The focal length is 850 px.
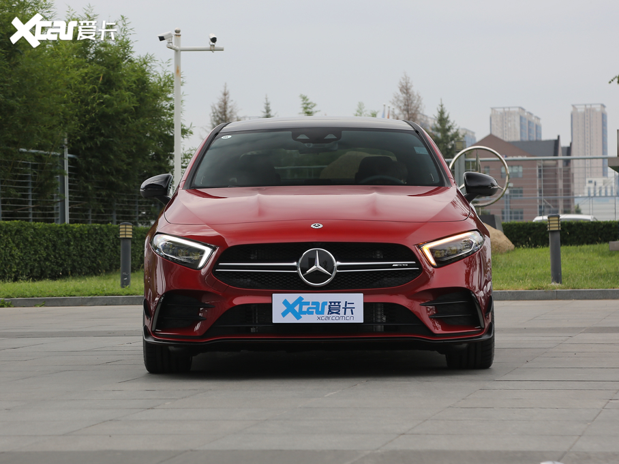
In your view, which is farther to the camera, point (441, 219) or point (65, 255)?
point (65, 255)

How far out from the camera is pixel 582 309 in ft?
32.7

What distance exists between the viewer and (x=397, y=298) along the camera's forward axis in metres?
4.59

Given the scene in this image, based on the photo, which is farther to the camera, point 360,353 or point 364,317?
point 360,353

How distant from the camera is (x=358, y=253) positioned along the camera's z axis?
4617mm

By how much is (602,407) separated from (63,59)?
19.7 m

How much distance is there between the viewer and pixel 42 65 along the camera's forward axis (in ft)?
61.7

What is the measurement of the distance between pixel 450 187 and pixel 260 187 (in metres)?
1.23

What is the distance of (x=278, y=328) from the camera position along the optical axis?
15.2ft

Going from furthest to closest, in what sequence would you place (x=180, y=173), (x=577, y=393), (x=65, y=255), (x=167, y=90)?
(x=167, y=90), (x=180, y=173), (x=65, y=255), (x=577, y=393)

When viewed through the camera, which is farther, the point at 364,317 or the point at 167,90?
the point at 167,90

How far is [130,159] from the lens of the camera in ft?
78.9

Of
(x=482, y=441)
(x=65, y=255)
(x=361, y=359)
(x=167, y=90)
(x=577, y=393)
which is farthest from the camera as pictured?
(x=167, y=90)

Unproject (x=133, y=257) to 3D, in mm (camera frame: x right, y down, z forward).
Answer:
(-4281, 615, 20734)

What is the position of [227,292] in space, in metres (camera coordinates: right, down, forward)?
(-0.44, 0.33, 4.60)

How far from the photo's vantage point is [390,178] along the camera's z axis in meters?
5.64

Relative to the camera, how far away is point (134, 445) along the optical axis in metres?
3.26

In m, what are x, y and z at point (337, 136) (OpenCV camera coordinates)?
(0.20, -0.67, 6.01)

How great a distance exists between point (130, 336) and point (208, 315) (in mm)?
3290

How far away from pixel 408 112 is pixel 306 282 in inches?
2380

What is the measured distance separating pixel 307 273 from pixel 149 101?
2154cm

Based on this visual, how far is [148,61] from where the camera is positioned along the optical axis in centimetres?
2639

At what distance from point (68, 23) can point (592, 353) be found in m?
21.8
